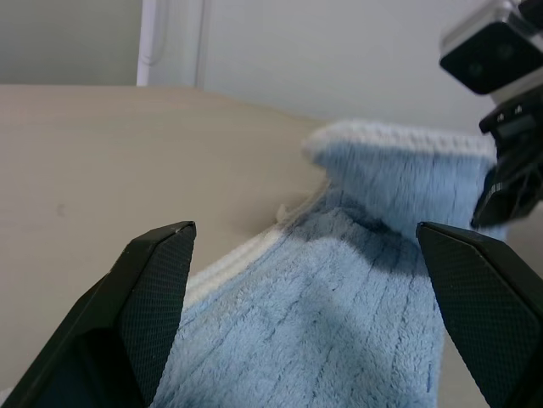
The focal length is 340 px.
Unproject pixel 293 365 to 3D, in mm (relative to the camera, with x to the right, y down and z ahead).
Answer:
(7, 52, 108)

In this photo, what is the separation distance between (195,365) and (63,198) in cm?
17.1

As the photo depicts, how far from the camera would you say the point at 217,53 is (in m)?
0.819

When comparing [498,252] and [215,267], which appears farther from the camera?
[215,267]

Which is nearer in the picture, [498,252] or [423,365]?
[498,252]

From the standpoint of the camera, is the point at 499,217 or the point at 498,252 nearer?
the point at 498,252

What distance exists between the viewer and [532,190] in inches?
5.97

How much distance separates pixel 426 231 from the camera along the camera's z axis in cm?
10.2

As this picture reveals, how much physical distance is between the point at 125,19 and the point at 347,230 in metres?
0.855

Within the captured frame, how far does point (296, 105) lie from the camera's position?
2.623 feet

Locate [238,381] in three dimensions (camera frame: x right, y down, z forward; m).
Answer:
(-0.010, 0.053, 0.100)

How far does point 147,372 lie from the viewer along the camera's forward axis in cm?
6.9

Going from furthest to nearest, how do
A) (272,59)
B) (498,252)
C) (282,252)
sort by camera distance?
(272,59) > (282,252) > (498,252)

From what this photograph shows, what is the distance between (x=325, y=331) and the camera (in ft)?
0.402

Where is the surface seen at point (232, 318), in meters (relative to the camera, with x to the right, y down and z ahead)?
(-0.014, 0.041, 0.119)

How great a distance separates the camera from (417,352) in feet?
0.393

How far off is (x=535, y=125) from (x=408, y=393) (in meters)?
0.159

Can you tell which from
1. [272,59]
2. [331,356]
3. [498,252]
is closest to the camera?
[498,252]

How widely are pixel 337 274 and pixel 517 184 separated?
92 mm

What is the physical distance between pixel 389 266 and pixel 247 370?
3.54 inches

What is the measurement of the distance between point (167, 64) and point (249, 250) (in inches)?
32.11

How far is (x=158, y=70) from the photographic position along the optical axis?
859mm

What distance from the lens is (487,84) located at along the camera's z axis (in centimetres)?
19.4
